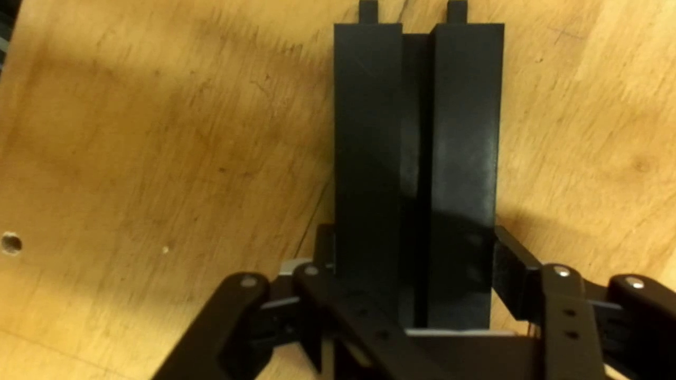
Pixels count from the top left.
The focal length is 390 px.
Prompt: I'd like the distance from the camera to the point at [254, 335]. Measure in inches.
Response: The point at [254, 335] sits about 4.2in away.

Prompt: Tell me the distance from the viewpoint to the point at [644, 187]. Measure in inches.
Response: Approximately 6.7in.

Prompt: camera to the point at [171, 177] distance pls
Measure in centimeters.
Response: Roughly 16.8cm.

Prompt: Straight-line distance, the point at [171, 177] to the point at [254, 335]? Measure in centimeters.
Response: I'd say 9.1cm.

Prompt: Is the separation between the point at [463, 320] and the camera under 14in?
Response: Yes

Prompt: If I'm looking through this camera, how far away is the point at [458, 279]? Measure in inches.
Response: Maybe 6.2in.

